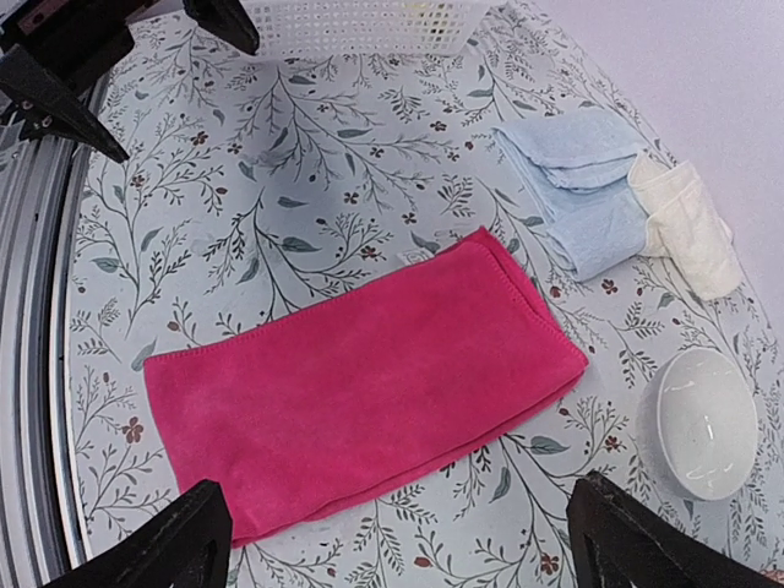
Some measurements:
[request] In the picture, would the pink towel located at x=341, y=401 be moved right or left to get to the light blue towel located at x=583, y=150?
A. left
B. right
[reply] B
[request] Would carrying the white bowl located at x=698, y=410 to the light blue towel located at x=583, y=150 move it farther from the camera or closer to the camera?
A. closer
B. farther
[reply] B
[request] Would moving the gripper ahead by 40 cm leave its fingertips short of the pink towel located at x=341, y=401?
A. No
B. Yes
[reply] A
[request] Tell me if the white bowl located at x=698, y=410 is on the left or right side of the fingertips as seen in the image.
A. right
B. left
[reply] A
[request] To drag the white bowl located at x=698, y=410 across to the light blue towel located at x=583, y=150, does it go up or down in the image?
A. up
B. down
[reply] A
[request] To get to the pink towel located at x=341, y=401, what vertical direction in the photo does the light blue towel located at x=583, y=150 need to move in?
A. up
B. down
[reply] B
